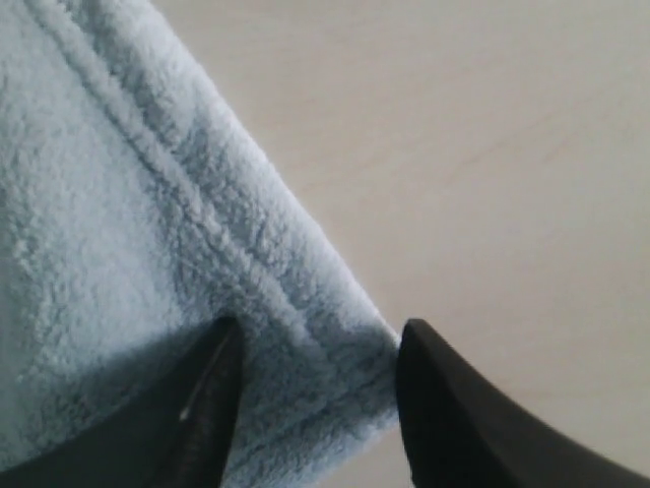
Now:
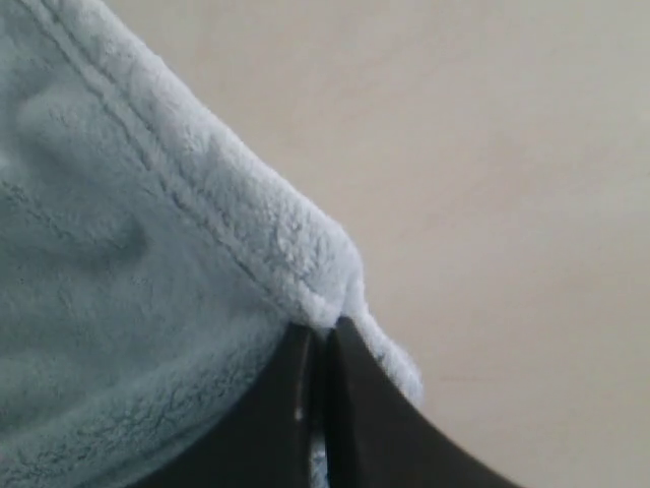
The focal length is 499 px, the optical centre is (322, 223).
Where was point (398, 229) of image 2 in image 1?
[476, 160]
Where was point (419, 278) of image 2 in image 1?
[498, 246]
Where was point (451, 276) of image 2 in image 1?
[550, 245]
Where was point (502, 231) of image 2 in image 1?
[646, 174]
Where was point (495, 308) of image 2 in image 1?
[607, 300]
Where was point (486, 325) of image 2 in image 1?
[590, 326]
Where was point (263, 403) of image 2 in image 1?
on the gripper
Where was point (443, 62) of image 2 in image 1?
out of view
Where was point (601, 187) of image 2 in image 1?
out of view
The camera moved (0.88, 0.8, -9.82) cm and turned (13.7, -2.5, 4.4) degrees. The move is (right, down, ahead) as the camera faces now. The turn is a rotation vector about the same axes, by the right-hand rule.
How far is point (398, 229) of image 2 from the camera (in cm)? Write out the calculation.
Same point in image 1: (476, 160)
Lens distortion: small
With the camera's turn undone = (476, 160) rotated by (-13.7, 2.5, -4.4) degrees = (499, 267)
Disparity in x = 499 - 398 = 101 px
Pixels from centre = 499 - 322 = 177 px
Depth = (focal length × move right - pixels from centre × move ahead) / disparity = (499 × 0.88 - 177 × (-9.82)) / 101 = (439.12 - (-1738.14)) / 101 = 2177.26 / 101 = 21.6 cm
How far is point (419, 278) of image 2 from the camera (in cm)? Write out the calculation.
Same point in image 1: (498, 246)
Lens distortion: small
With the camera's turn undone = (498, 246) rotated by (-13.7, 2.5, -4.4) degrees = (536, 355)
Disparity in x = 536 - 419 = 117 px
Pixels from centre = 536 - 322 = 214 px
Depth = (focal length × move right - pixels from centre × move ahead) / disparity = (499 × 0.88 - 214 × (-9.82)) / 117 = (439.12 - (-2101.48)) / 117 = 2540.6 / 117 = 21.7 cm
